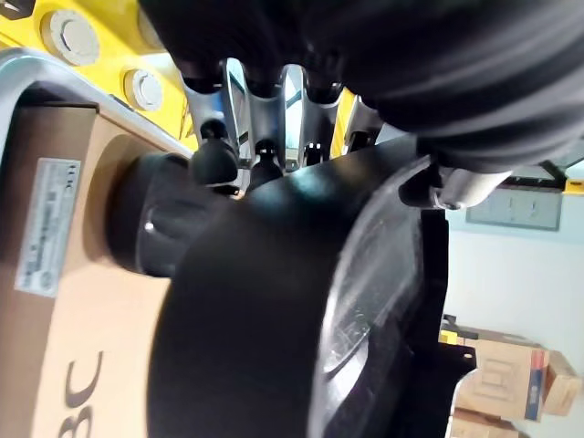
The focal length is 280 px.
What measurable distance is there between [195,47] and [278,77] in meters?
0.030

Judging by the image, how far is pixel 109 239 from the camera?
0.295 meters

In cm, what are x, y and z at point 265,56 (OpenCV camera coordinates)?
(-0.9, -4.6, 7.3)

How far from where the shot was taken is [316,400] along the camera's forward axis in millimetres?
54

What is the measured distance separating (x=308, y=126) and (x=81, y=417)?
0.351 m

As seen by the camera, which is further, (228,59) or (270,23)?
(228,59)

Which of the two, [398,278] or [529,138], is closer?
[529,138]

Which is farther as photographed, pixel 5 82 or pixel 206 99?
pixel 5 82

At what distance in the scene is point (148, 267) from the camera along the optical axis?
1.050 feet

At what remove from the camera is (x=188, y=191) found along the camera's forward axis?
35.2 cm

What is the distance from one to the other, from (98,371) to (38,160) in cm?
21.5

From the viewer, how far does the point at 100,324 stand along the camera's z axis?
29.2 cm

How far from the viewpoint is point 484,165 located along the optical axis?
7.4 centimetres

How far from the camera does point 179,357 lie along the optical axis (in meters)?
0.066

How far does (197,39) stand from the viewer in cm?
7.3

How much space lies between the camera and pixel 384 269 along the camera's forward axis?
0.204 metres

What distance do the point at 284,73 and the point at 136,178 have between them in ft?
0.865

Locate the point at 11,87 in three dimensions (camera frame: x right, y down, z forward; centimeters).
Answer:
(-24.2, -12.4, 23.7)

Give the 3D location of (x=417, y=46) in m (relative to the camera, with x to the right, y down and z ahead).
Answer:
(0.020, -0.032, 0.049)

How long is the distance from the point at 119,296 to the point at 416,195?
324 millimetres

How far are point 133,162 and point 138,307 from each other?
16.5cm

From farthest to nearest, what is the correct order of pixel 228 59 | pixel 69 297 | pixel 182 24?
1. pixel 69 297
2. pixel 228 59
3. pixel 182 24

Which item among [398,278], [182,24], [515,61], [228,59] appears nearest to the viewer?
[515,61]
